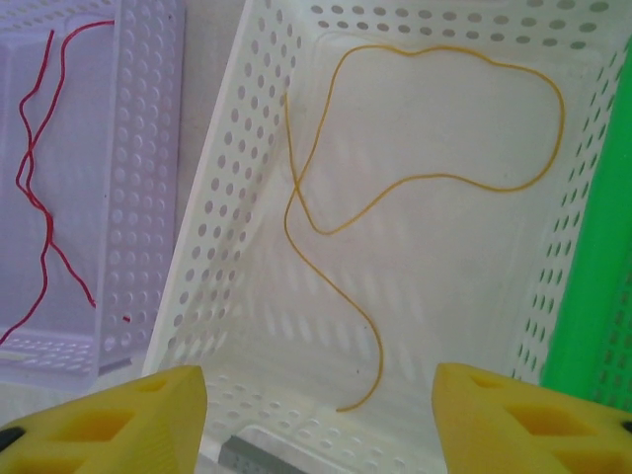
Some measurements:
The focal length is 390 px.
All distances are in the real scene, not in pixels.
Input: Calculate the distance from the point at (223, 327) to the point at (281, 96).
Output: 179 millimetres
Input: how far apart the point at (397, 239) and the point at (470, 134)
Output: 84 millimetres
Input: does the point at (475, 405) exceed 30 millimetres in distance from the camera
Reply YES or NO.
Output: YES
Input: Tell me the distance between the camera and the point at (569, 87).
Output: 233 millimetres
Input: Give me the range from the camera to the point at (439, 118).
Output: 263 millimetres
